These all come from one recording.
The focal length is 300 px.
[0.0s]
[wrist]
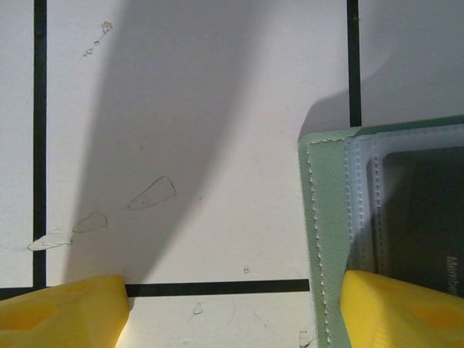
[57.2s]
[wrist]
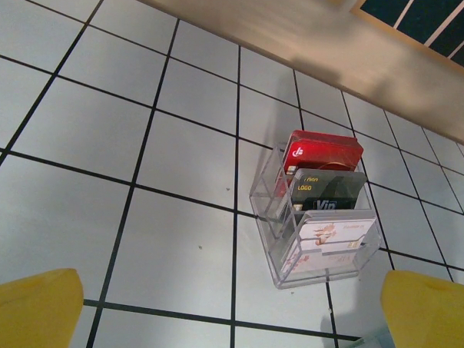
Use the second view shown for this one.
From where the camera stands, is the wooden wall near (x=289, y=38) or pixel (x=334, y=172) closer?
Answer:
pixel (x=334, y=172)
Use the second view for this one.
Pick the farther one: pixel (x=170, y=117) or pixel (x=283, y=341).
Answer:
pixel (x=170, y=117)
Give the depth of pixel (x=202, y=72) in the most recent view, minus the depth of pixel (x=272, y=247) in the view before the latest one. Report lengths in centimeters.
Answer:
30.3
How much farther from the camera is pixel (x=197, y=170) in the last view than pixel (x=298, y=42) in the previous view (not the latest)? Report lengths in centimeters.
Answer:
20.6
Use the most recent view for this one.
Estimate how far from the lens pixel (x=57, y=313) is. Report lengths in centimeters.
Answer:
8.1
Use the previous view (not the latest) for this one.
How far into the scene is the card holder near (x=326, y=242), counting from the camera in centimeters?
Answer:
9.4
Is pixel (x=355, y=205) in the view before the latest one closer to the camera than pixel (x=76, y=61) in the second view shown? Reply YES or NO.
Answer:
YES
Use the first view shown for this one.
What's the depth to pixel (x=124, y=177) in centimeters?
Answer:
9.3
